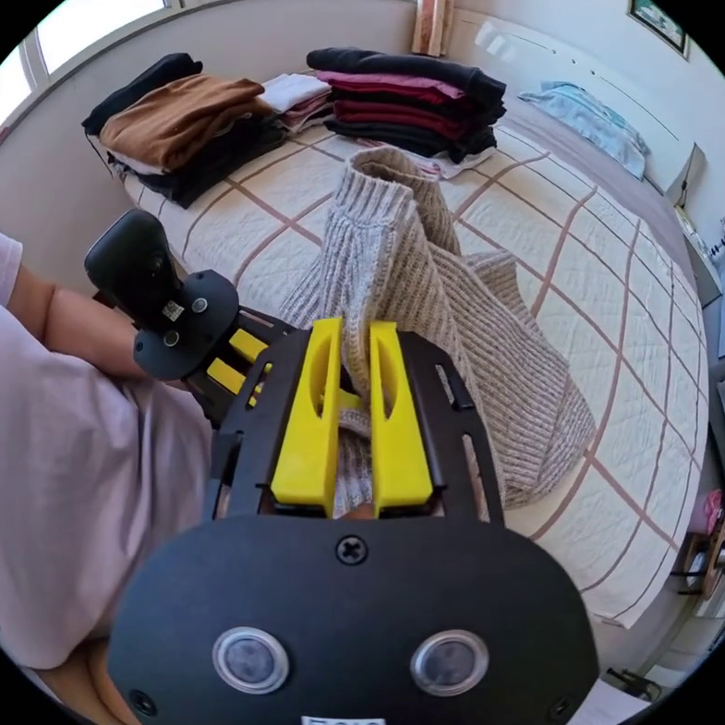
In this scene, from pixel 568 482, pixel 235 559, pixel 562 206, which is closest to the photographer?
pixel 235 559

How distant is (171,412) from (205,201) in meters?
0.416

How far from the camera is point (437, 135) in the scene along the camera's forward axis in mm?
349

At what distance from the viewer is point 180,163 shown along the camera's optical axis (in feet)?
0.999

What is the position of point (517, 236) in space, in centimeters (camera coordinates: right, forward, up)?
(27.4, 37.4, 21.8)

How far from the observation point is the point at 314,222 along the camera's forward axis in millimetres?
360

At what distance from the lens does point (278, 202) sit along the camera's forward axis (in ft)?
1.237

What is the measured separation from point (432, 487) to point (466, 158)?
23.43 inches

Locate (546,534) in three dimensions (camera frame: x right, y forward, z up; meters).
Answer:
(0.232, 0.233, -0.217)

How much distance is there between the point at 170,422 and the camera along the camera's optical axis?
0.235 m

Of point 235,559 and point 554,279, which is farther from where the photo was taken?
point 554,279

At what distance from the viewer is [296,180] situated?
0.400 m

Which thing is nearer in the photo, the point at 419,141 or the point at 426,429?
the point at 426,429

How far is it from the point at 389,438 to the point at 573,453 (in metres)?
0.318

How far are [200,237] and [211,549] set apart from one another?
509 mm

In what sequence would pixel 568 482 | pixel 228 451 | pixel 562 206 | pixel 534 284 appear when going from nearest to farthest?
1. pixel 228 451
2. pixel 568 482
3. pixel 534 284
4. pixel 562 206

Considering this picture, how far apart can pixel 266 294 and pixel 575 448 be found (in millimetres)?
459

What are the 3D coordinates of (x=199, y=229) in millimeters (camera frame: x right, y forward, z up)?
(-304, 386, 247)

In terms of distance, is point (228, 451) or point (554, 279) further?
point (554, 279)

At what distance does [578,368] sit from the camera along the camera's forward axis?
298mm

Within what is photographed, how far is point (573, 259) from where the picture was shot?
1.207 ft

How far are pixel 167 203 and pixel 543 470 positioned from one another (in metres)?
0.841

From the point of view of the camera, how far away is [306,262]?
1.109 ft
